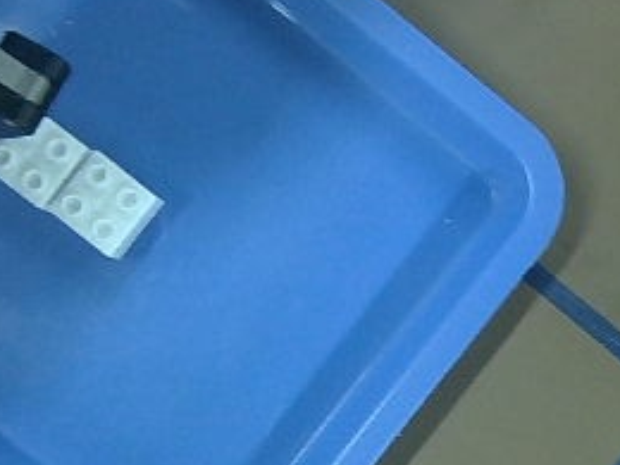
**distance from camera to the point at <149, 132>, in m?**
0.495 meters

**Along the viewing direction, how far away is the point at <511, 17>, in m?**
0.495 meters

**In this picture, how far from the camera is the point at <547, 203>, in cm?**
45.5 centimeters

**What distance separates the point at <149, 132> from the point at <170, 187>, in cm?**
2.5 centimeters

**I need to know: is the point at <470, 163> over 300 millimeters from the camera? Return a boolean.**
true

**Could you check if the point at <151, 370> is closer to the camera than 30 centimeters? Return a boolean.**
false

